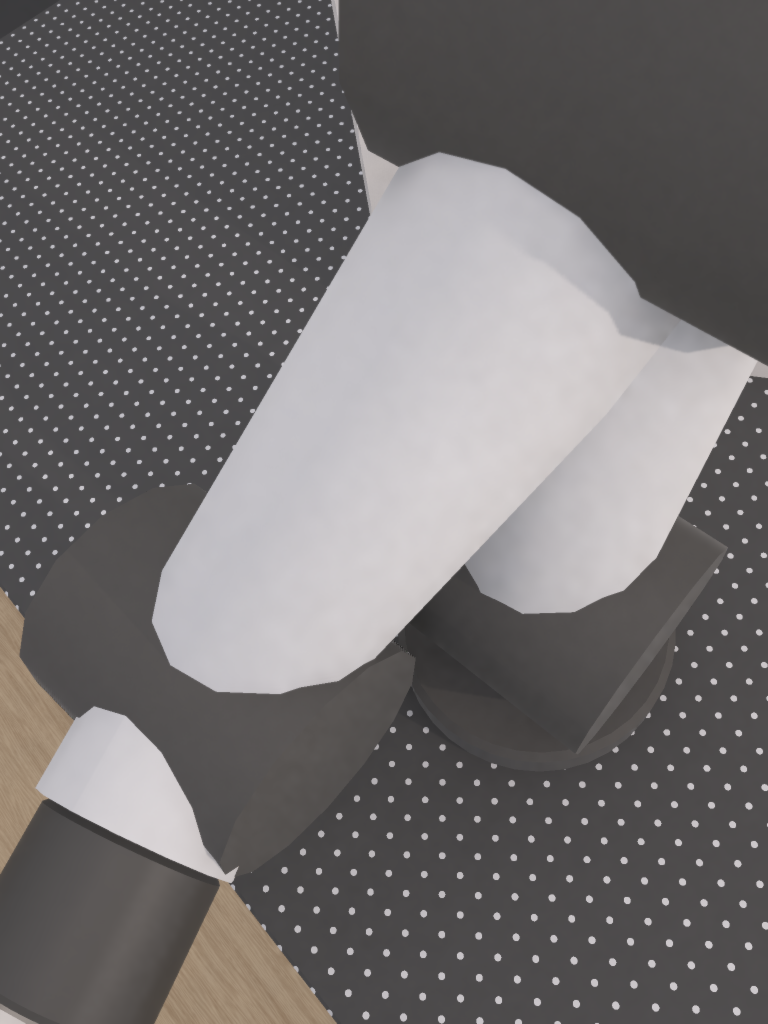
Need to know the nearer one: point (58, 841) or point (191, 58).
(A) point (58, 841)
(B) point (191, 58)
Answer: A
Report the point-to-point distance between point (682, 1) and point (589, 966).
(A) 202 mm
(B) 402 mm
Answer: B
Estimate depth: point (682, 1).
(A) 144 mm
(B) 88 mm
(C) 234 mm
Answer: A
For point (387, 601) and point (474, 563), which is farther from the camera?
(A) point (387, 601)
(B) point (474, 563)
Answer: B
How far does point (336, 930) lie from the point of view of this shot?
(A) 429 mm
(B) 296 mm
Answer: A
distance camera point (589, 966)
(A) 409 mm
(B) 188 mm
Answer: A
